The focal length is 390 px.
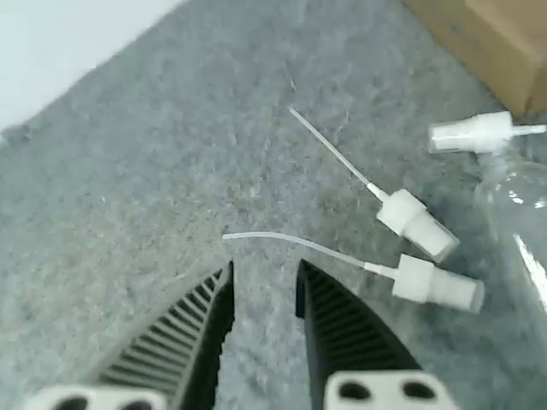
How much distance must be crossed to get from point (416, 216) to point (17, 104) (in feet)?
1.842

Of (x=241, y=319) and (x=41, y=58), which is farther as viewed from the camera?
(x=41, y=58)

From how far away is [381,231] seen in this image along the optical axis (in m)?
0.231

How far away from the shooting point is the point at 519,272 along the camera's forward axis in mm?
193

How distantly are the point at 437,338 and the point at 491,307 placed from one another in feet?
0.100

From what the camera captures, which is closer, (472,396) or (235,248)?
(472,396)

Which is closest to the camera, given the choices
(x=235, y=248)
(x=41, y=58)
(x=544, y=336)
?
(x=544, y=336)

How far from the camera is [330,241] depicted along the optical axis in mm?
240

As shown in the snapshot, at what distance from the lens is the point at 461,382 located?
0.622 feet

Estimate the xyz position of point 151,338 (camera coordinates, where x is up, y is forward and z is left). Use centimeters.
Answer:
(-3.1, 9.1, 2.8)

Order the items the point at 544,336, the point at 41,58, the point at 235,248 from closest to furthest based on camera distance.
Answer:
the point at 544,336 → the point at 235,248 → the point at 41,58

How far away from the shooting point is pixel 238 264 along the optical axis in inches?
9.93

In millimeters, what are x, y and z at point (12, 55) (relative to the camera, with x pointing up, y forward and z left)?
(195, 490, 331)

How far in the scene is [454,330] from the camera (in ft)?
0.647

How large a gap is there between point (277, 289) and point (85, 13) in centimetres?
44.8

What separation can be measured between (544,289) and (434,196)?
7.0 centimetres

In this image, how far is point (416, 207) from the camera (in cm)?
21.8

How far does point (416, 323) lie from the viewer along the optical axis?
20.4cm

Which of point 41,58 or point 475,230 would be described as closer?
point 475,230

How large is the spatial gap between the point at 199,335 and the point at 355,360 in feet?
0.119

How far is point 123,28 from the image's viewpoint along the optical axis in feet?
1.668

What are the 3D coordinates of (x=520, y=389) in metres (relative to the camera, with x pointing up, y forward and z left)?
(-0.085, 0.180, -0.116)

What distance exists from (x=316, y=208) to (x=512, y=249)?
109 millimetres
